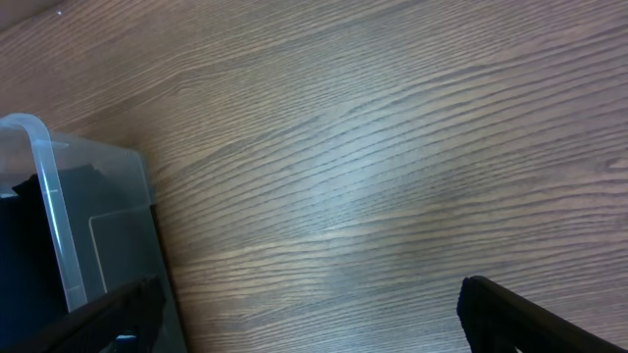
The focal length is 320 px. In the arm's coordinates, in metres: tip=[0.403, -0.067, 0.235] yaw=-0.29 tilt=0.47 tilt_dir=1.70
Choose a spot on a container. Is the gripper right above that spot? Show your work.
Container: pixel (94, 185)
Going straight down, the gripper lands at: (360, 208)
Offset right in the picture ≈ -0.247 m
Offset up in the picture ≈ 0.024 m
Picture right, in the arm's axes = (cos(yaw), sin(yaw)) = (cos(-0.29), sin(-0.29)) = (0.958, -0.286)
Picture up, in the arm's axes = (-sin(yaw), cos(yaw)) = (0.286, 0.958)
Move = offset right * picture right + offset up * picture up = -0.247 * (0.958, -0.286) + 0.024 * (0.286, 0.958) = (-0.230, 0.094) m
Target = tip + move = (0.403, -0.067) + (-0.230, 0.094) = (0.173, 0.027) m
Length of the move = sqrt((-0.230)^2 + 0.094^2) = 0.248 m
Lined up (within 0.02 m)? 0.248 >= 0.02, so no
